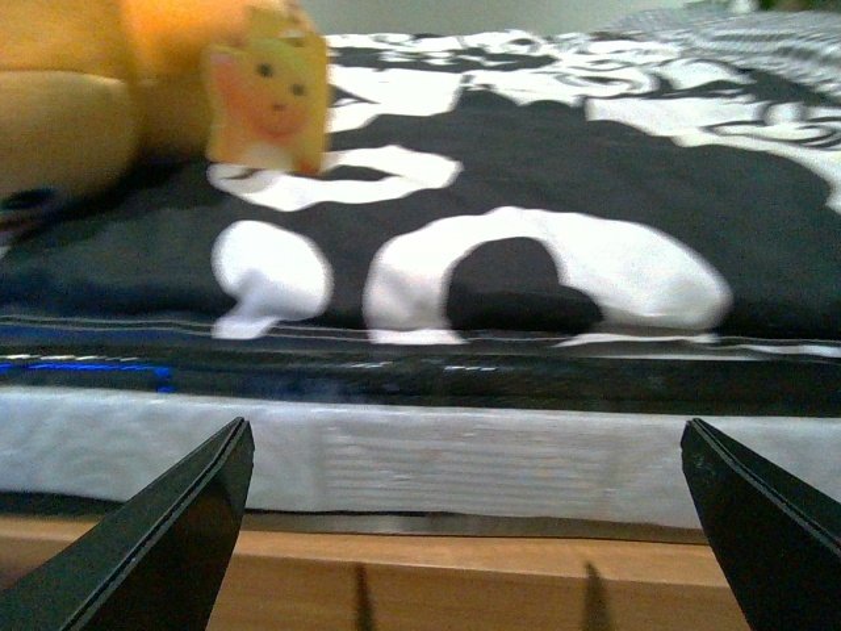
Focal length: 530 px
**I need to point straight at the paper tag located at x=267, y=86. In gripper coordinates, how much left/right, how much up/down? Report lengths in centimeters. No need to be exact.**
The in-plane displacement from the gripper axis to the paper tag located at x=267, y=86 amounts to 8 centimeters left and 4 centimeters up.

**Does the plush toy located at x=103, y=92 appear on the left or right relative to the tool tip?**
The plush toy located at x=103, y=92? left.

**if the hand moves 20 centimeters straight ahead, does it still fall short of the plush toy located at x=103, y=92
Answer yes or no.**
no

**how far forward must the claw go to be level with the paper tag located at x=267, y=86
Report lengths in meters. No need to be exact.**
Still 0.19 meters.

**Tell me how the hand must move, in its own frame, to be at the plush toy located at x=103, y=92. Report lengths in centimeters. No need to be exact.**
It's 14 centimeters left, 4 centimeters up and 16 centimeters forward.

